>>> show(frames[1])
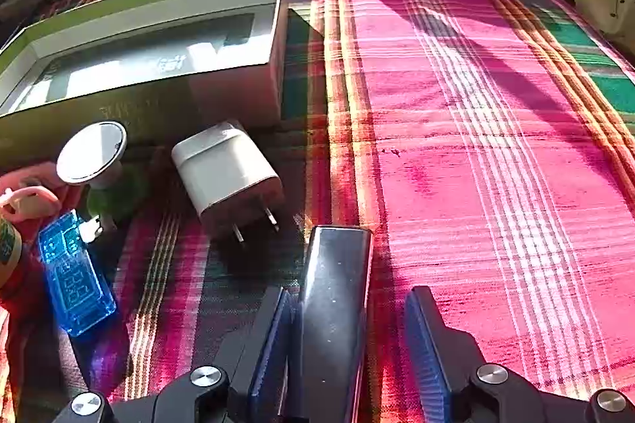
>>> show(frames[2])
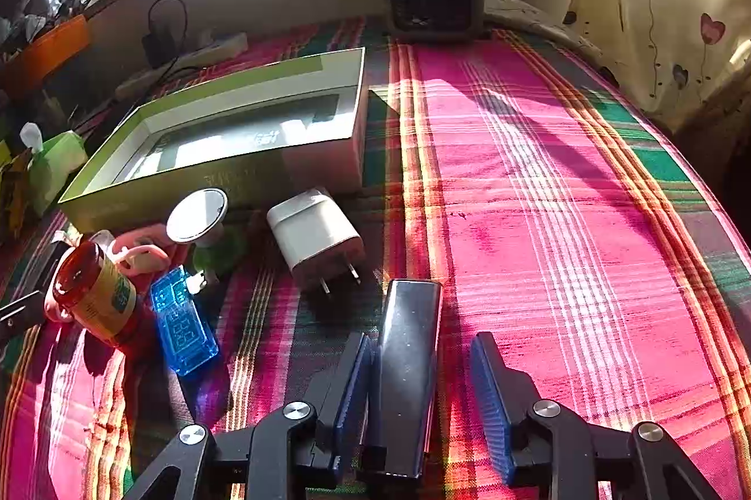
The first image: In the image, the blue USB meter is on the left.
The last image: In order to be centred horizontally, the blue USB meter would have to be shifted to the right.
